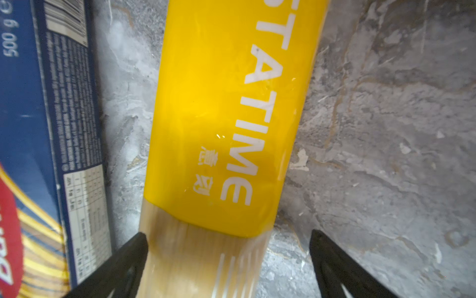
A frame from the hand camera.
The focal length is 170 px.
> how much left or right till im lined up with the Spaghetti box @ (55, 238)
3.6 in to the left
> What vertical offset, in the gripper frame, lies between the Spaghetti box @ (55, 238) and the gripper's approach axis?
0.2 in up
